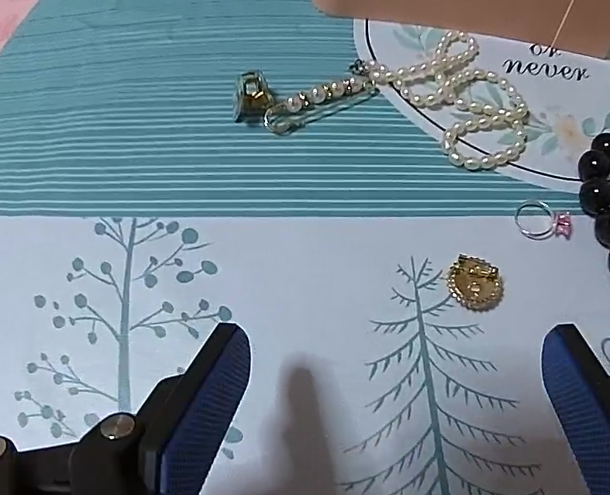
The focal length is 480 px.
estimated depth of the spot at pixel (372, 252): 16.8 centimeters.
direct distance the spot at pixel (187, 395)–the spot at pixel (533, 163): 16.8 centimeters.
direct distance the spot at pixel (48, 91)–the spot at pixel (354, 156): 16.5 centimeters.
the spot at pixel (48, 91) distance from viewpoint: 21.5 centimeters.
